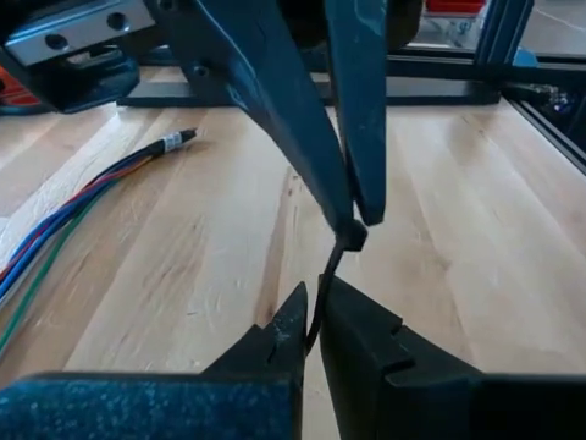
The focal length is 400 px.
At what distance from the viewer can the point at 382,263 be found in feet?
0.745

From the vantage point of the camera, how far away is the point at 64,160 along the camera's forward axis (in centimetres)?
30.3

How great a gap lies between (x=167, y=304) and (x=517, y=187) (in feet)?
0.856

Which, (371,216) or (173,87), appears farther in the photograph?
(173,87)

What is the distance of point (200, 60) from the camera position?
0.108 m

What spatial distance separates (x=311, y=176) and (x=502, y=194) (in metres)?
0.256

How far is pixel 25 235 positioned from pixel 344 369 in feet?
0.757

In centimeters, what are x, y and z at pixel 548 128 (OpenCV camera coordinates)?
(24.7, -8.8, 39.2)

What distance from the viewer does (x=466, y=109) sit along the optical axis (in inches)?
16.70

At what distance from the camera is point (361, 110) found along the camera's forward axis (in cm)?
8.6

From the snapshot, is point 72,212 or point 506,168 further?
point 506,168

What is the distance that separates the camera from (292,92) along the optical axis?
0.083m

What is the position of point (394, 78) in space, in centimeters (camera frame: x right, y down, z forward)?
(12.3, -17.1, 48.6)

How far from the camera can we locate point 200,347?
0.175 metres

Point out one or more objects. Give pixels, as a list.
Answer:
- cables (29, 249)
- zip tie (333, 259)

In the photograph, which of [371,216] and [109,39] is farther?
[109,39]

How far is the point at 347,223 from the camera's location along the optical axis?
0.083 m

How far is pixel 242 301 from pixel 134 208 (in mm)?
109
